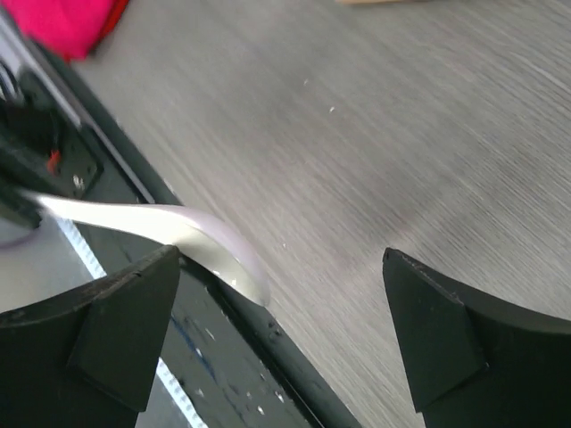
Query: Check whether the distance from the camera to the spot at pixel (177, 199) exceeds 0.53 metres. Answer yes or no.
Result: no
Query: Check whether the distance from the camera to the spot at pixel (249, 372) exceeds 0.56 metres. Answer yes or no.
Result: no
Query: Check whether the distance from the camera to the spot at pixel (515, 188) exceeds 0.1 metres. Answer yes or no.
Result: yes
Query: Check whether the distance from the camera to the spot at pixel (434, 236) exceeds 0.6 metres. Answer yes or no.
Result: no
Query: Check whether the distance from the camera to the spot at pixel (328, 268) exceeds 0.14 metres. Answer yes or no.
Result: yes
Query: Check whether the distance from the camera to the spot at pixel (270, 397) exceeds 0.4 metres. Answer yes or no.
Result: no
